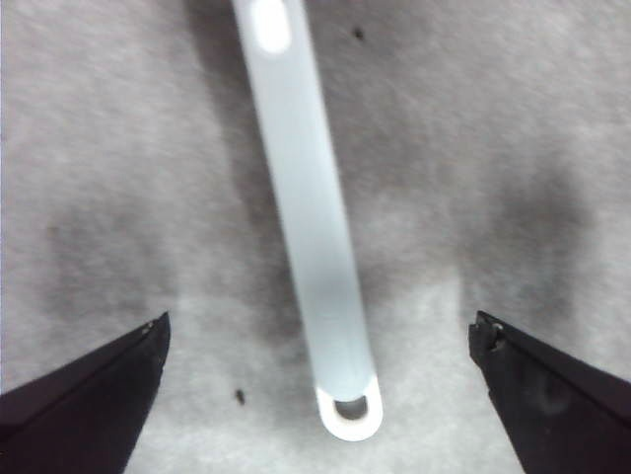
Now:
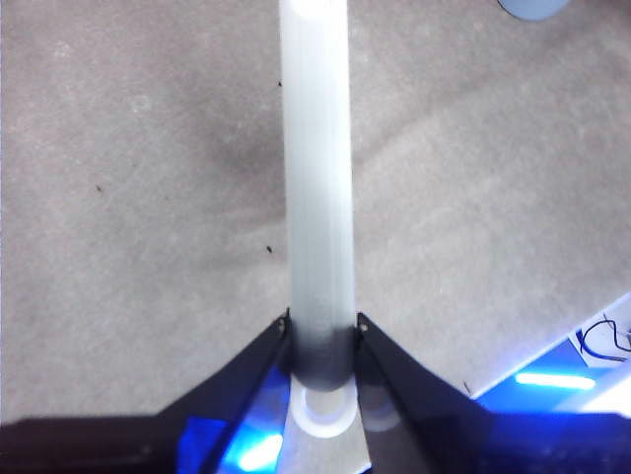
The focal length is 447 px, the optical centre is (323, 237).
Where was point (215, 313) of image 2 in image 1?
out of view
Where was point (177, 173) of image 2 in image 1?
[92, 177]
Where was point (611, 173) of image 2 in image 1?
out of view
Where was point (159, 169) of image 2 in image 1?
[55, 157]
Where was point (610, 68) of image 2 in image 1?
out of view
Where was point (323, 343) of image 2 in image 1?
moved
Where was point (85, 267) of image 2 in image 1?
out of view
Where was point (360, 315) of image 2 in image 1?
on the gripper
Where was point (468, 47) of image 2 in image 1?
out of view
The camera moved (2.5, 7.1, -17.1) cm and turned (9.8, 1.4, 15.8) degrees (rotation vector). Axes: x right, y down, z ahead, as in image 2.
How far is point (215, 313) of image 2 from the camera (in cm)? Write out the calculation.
Same point in image 1: out of view, so can't triangulate
Estimated depth ≈ 29.6 cm
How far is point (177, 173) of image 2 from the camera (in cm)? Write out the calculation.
Same point in image 1: (92, 177)
Lens distortion: small
With the camera's turn undone = (92, 177) rotated by (-9.8, -1.4, -15.8) degrees = (80, 320)
Disparity in y = 320 − 173 = 147 px
Pixels from centre = 320 − 237 = 83 px
Depth = (focal length × move down − pixels from centre × move ahead) / disparity = (447 × 7.1 − 83 × (-17.1)) / 147 = (3173.7 − (-1419.3)) / 147 = 4593 / 147 = 31.2 cm
